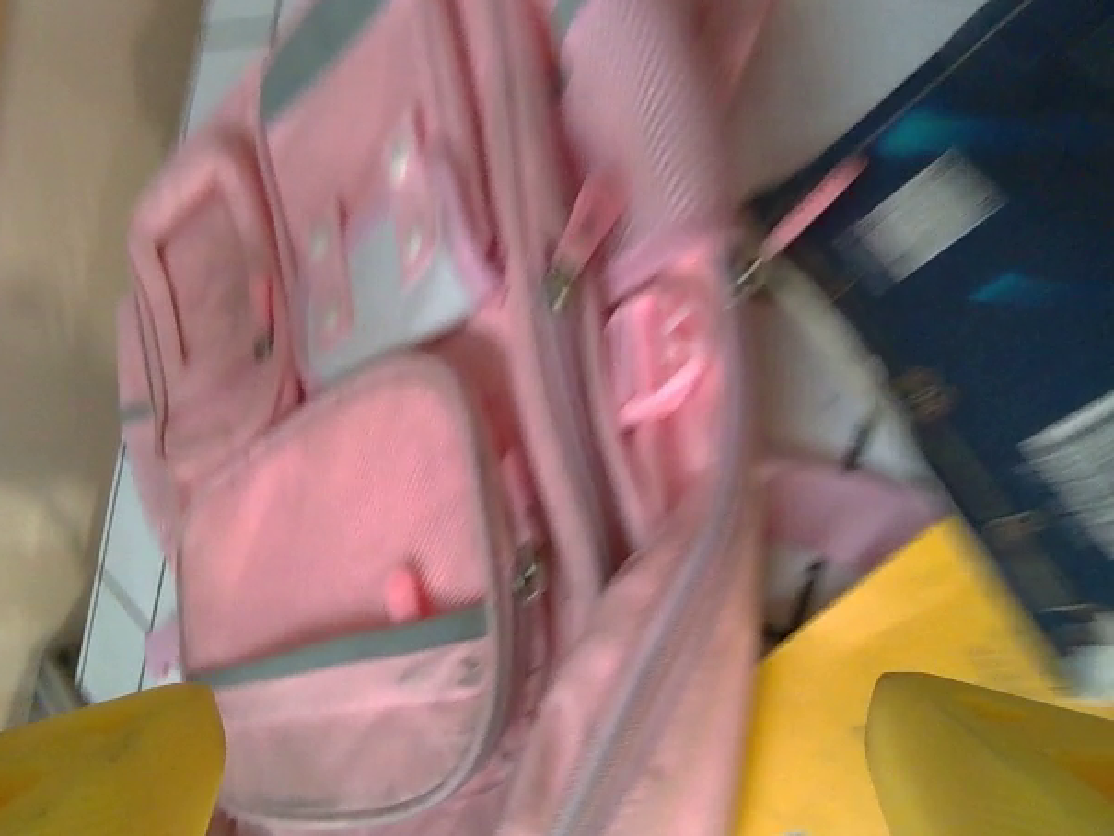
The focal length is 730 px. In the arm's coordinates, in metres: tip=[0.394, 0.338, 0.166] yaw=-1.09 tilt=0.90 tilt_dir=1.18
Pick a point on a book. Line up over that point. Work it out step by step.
Book: at (866, 636)
Where the gripper would land: (849, 642)
Error right in the image ≈ 0.005 m
Error up in the image ≈ 0.002 m
Image right, in the arm's axes = (cos(yaw), sin(yaw)) = (cos(-1.09), sin(-1.09)) = (0.462, -0.887)
Image up, in the arm's axes = (-sin(yaw), cos(yaw)) = (0.887, 0.462)
Move = error right * image right + error up * image up = 0.005 * (0.462, -0.887) + 0.002 * (0.887, 0.462) = (0.004, -0.004) m
Goal = tip + move = (0.394, 0.338) + (0.004, -0.004) = (0.398, 0.334) m
Distance to move = sqrt(0.004^2 + (-0.004)^2) = 0.006 m
Already lined up (within 0.02 m)? 0.006 < 0.02, so yes
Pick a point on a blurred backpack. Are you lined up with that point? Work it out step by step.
Blurred backpack: at (396, 516)
Where the gripper would land: (849, 642)
Error right in the image ≈ -0.127 m
Error up in the image ≈ 0.040 m
Image right, in the arm's axes = (cos(yaw), sin(yaw)) = (cos(-1.09), sin(-1.09)) = (0.462, -0.887)
Image up, in the arm's axes = (-sin(yaw), cos(yaw)) = (0.887, 0.462)
Move = error right * image right + error up * image up = -0.127 * (0.462, -0.887) + 0.040 * (0.887, 0.462) = (-0.023, 0.131) m
Goal = tip + move = (0.394, 0.338) + (-0.023, 0.131) = (0.371, 0.469) m
Distance to move = sqrt((-0.023)^2 + 0.131^2) = 0.133 m
Lined up (within 0.02 m)? 0.133 >= 0.02, so no
